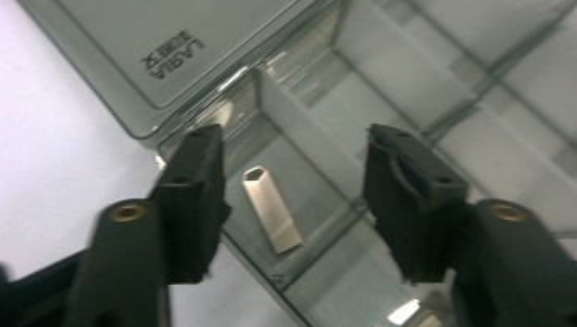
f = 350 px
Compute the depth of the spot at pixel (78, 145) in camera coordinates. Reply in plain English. About 15.8 cm.
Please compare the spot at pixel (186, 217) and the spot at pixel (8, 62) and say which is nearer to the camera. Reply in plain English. The spot at pixel (186, 217) is in front.
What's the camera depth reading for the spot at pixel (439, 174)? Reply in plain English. About 8.3 cm.
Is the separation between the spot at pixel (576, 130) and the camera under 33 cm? Yep.
